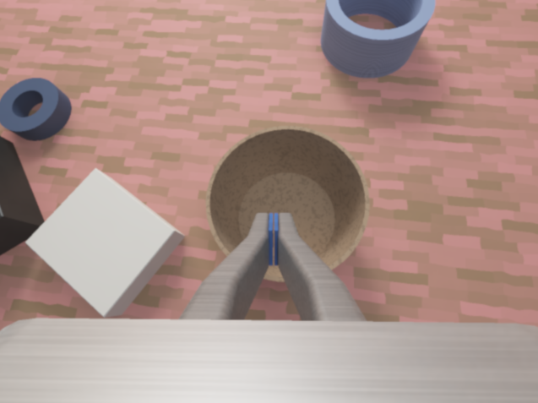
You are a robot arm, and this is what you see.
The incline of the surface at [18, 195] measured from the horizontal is 90 deg.
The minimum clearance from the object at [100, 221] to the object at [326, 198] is 3.7 centimeters.
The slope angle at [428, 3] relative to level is 0 deg.
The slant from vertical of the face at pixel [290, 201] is 90 deg.
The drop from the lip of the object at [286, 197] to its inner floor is 5.7 centimeters.
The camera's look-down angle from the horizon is 73 deg.
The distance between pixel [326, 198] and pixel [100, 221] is 19.4 centimeters.
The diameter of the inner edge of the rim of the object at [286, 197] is 10.9 centimeters.
